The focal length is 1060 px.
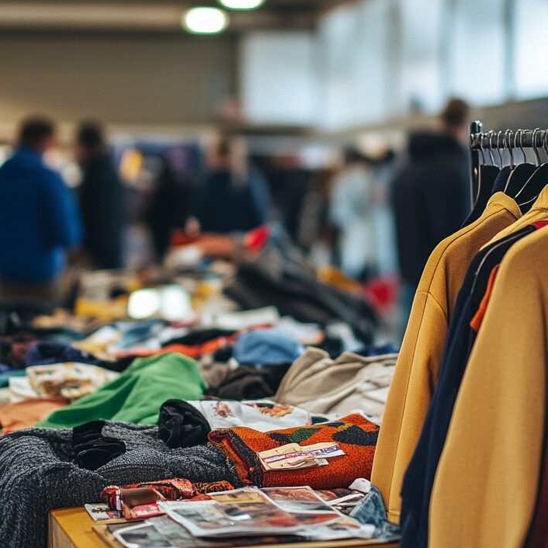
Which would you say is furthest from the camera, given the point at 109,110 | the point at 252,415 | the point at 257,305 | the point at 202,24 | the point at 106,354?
the point at 109,110

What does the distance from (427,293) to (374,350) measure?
3.57ft

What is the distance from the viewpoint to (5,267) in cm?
555

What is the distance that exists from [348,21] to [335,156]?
1.63 meters

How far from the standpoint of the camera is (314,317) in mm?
4029

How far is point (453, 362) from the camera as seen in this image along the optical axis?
1.69 meters

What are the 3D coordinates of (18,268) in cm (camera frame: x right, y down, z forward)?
(-134, -3, 554)

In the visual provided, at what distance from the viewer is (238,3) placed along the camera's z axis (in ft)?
29.2

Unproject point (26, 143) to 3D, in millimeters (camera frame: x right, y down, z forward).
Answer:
(-1283, -677, 5450)

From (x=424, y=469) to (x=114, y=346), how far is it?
73.7 inches

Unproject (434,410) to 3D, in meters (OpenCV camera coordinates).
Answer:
(0.26, 0.22, 1.69)

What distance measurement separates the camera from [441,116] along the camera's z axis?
5930 mm

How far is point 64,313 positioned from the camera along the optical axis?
4460 millimetres

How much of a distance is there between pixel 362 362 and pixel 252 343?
0.43 metres

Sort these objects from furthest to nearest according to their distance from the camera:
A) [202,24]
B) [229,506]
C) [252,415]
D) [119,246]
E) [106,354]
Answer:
[202,24] > [119,246] > [106,354] > [252,415] > [229,506]

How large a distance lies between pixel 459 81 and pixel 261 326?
5990 mm

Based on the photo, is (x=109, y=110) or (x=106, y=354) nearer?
(x=106, y=354)

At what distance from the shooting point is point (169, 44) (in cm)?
1301

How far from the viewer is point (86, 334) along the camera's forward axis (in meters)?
3.61

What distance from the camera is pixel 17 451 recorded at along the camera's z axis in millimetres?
2014

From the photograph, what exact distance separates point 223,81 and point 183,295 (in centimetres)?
888

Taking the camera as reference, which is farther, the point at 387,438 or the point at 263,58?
the point at 263,58
